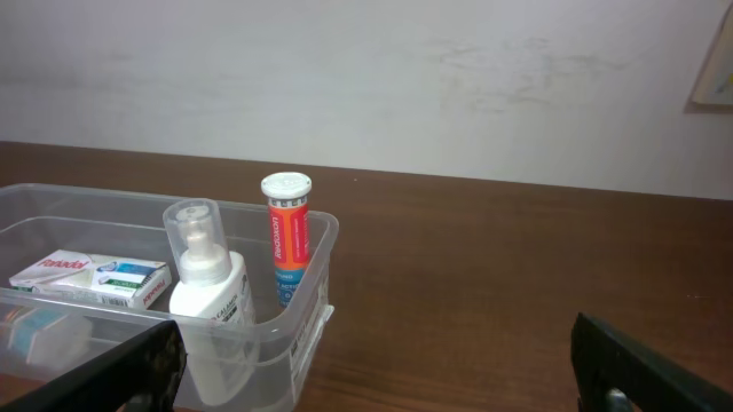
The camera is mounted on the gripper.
Counting only the direction the gripper points, the container located at x=309, y=298 is ahead of the jaw tips by 4 in.
In this image, the container located at x=309, y=298 sits on the gripper's left.
